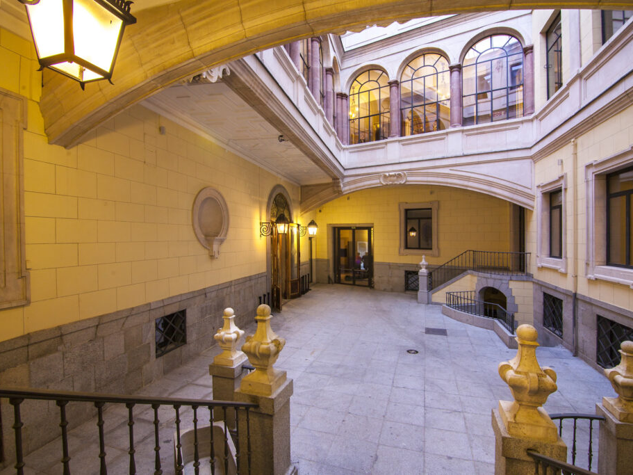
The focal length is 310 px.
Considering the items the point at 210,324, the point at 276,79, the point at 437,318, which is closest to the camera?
the point at 276,79

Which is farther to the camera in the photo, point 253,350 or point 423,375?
point 423,375

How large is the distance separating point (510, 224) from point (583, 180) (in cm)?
552

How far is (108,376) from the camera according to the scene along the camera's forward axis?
4.10 meters

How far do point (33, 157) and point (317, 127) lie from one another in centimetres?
629

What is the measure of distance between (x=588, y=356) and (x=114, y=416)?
8049 mm

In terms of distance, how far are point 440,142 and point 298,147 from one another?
5.60 meters

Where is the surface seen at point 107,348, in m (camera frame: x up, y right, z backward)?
(-1.49, -2.82, -4.07)

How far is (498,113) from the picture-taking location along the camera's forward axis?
415 inches

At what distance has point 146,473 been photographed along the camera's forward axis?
3084mm

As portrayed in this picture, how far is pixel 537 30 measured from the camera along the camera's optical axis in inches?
344

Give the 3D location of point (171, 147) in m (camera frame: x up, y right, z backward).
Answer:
(1.58, -2.56, -5.38)

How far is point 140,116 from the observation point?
470 cm

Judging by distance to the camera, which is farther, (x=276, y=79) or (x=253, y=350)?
(x=276, y=79)

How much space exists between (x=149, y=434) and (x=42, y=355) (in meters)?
1.50

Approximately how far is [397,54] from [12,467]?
13.2 metres

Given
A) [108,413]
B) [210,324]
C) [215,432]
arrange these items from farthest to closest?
[210,324], [108,413], [215,432]

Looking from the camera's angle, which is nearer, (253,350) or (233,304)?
(253,350)

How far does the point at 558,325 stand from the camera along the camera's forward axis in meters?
7.52

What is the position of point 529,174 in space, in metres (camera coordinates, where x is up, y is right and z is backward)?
(1.77, 6.00, -9.07)

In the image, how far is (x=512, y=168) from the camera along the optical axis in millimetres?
9329

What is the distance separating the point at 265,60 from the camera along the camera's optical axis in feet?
15.7

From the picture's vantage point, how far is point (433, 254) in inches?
510
